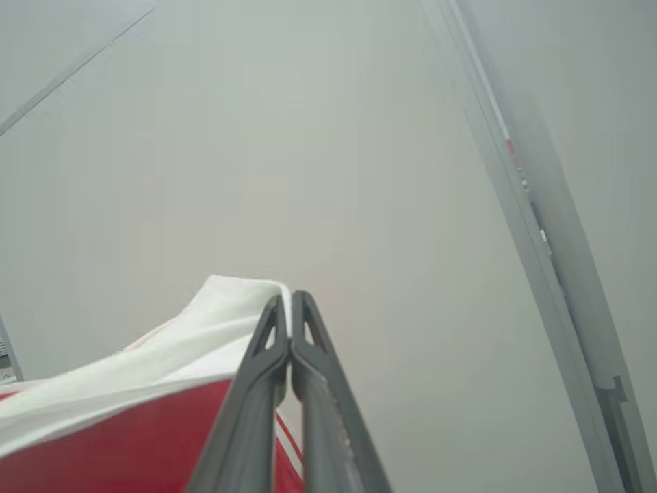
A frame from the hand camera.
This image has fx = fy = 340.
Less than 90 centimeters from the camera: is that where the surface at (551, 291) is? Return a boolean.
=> True
